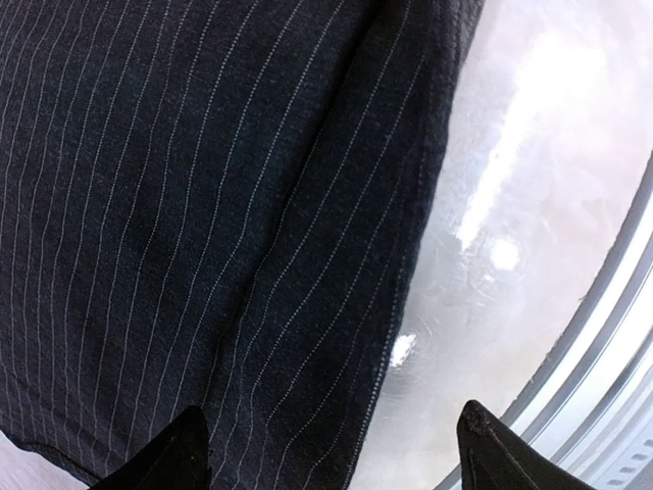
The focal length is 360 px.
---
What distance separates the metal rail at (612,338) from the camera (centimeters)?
about 12.0 centimeters

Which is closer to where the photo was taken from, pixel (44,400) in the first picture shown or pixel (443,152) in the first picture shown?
pixel (443,152) in the first picture shown

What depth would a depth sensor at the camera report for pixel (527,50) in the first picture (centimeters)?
about 9.8 centimeters

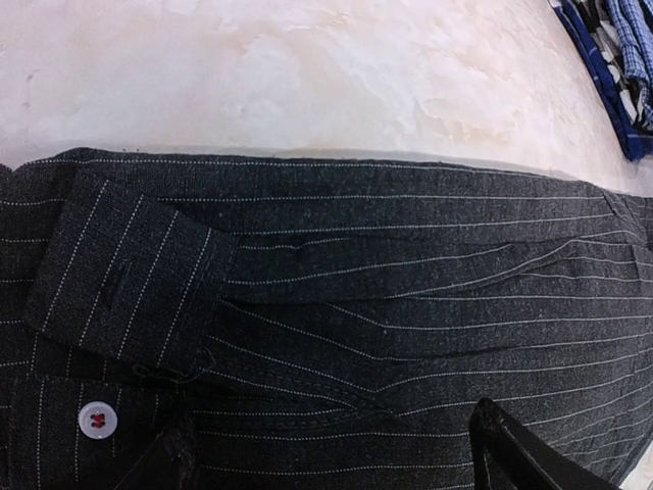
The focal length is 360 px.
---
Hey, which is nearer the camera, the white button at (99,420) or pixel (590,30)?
the white button at (99,420)

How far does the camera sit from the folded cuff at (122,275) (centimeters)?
about 9.3 centimeters

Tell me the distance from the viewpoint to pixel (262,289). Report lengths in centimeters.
about 11.2 centimeters

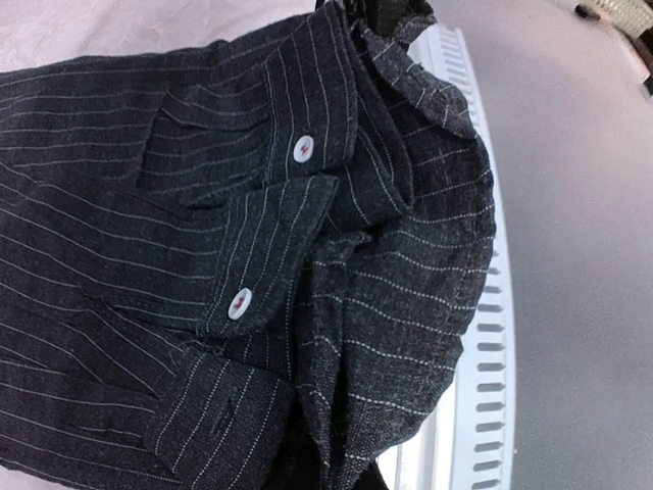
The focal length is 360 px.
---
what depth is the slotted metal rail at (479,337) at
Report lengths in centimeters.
about 17.6 centimeters

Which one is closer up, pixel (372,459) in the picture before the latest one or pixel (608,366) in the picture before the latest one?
pixel (372,459) in the picture before the latest one

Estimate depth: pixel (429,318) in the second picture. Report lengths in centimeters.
about 13.3 centimeters

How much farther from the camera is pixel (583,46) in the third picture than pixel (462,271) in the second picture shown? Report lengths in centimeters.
20.8 centimeters

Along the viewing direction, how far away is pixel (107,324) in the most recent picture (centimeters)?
about 13.4 centimeters

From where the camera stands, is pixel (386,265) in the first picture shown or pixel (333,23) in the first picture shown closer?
pixel (333,23) in the first picture shown

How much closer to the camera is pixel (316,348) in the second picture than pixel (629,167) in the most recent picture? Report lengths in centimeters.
15.4 centimeters

